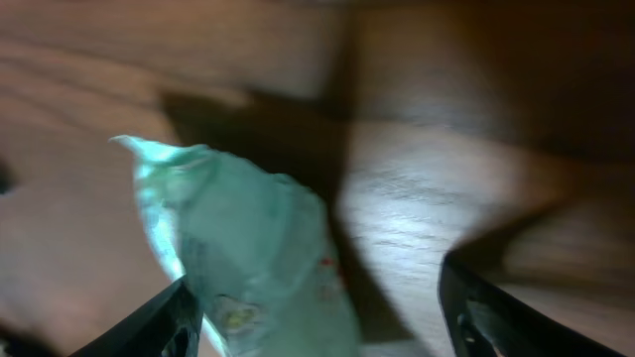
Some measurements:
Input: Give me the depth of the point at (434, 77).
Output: 7.1 cm
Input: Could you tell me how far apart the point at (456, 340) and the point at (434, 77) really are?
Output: 6.8 cm
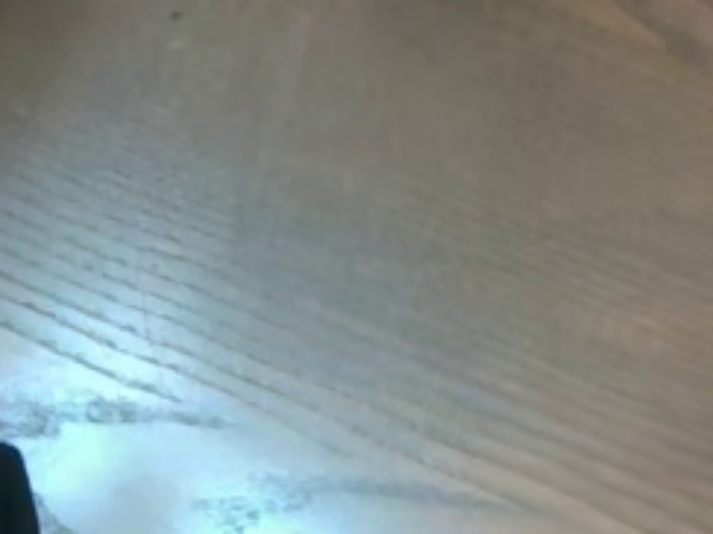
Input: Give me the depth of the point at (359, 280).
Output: 35.1 cm
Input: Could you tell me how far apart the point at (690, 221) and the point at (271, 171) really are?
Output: 15.9 cm
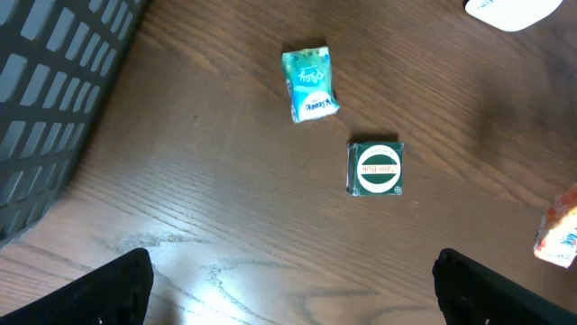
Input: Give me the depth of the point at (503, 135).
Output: 40.2 cm
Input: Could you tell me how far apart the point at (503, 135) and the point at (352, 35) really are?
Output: 25.3 cm
